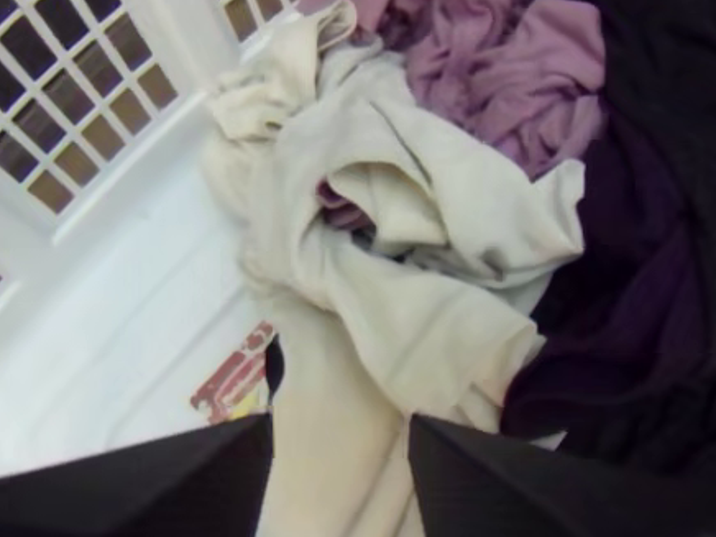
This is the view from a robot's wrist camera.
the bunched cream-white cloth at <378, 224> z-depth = 0.172 m
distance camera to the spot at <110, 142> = 0.288 m
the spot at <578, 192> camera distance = 0.176 m
